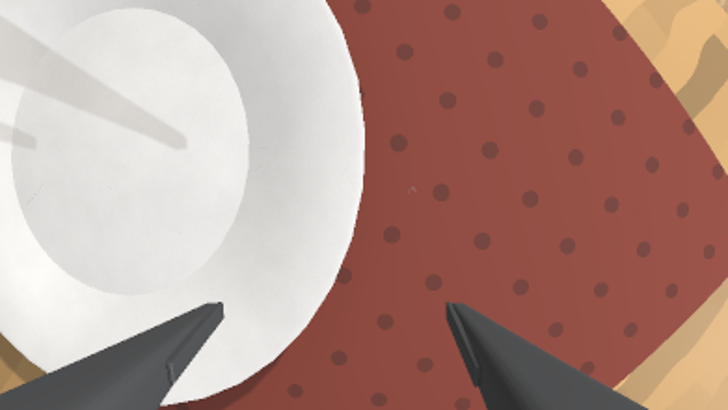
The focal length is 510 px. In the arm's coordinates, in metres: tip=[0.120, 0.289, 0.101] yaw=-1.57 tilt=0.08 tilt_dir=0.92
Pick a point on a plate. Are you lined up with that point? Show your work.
Plate: at (151, 140)
Going straight down, the gripper lands at: (357, 255)
Offset right in the image ~ -0.090 m
Offset up in the image ~ 0.051 m
Image right, in the arm's axes = (cos(yaw), sin(yaw)) = (cos(-1.57), sin(-1.57)) = (0.001, -1.000)
Image up, in the arm's axes = (-sin(yaw), cos(yaw)) = (1.000, 0.001)
Move = offset right * image right + offset up * image up = -0.090 * (0.001, -1.000) + 0.051 * (1.000, 0.001) = (0.051, 0.090) m
Target = tip + move = (0.120, 0.289) + (0.051, 0.090) = (0.171, 0.379) m
Length of the move = sqrt(0.051**2 + 0.090**2) = 0.103 m
Lined up (within 0.02 m)? 0.103 >= 0.02, so no
